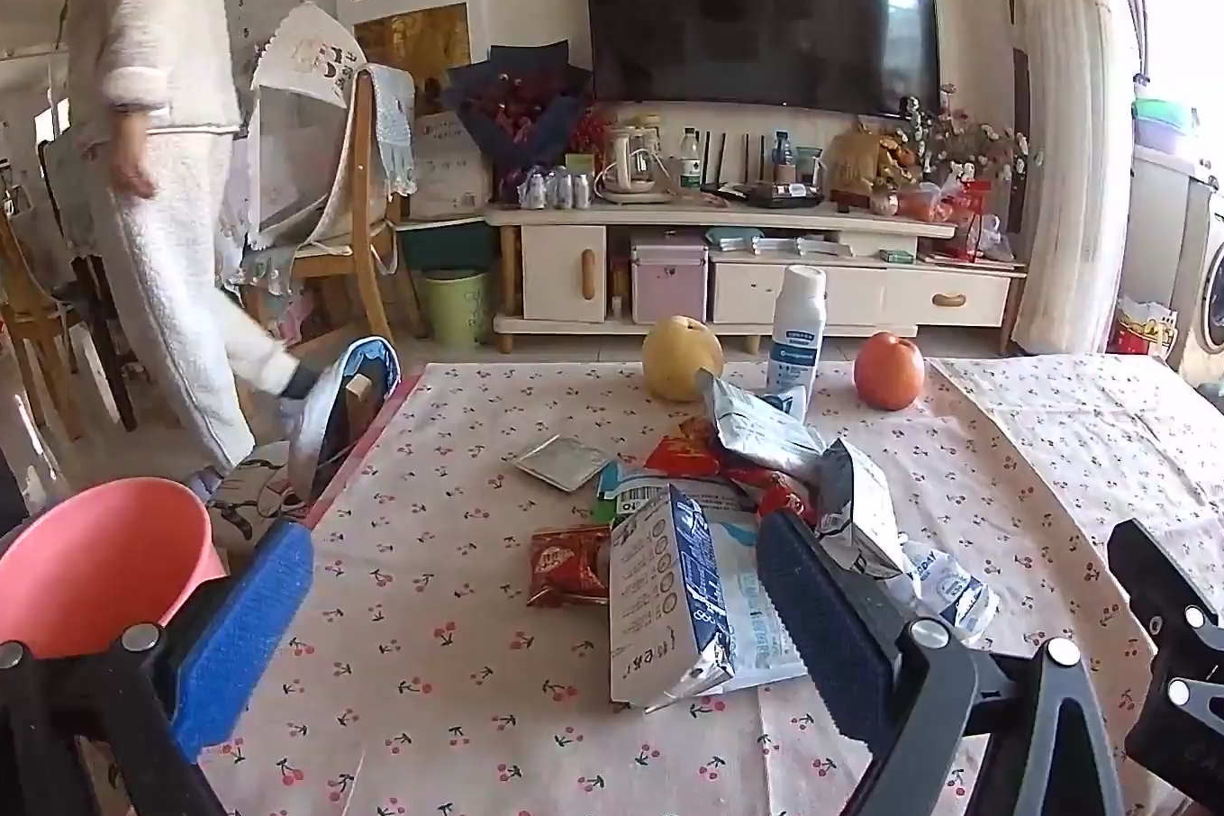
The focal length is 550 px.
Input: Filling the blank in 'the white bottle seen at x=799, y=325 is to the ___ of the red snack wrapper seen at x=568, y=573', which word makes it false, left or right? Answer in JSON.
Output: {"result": "left"}
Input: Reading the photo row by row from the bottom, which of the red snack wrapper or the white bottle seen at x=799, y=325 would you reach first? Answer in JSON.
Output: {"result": "the red snack wrapper"}
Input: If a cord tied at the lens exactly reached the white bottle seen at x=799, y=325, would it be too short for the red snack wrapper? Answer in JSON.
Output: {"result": "no"}
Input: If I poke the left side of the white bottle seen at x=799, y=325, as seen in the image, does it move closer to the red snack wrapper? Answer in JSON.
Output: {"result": "no"}
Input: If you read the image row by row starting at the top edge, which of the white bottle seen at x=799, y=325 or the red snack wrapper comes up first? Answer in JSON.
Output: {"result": "the white bottle"}
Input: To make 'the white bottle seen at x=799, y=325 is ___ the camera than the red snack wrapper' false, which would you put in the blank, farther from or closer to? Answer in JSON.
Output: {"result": "closer to"}
